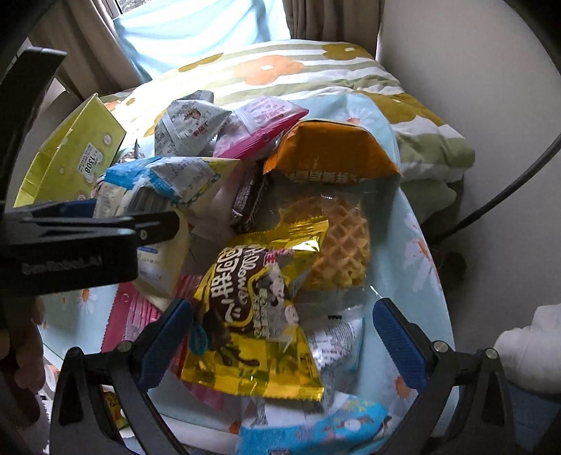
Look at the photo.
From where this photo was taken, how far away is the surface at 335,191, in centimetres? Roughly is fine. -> ~18 centimetres
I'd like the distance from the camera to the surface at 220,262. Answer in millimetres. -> ~127 millimetres
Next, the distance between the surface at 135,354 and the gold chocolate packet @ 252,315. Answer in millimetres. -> ~59 millimetres
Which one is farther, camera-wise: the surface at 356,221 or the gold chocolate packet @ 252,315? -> the surface at 356,221
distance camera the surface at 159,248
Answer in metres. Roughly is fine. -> ~0.12 metres
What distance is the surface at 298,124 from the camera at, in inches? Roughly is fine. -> ~6 inches
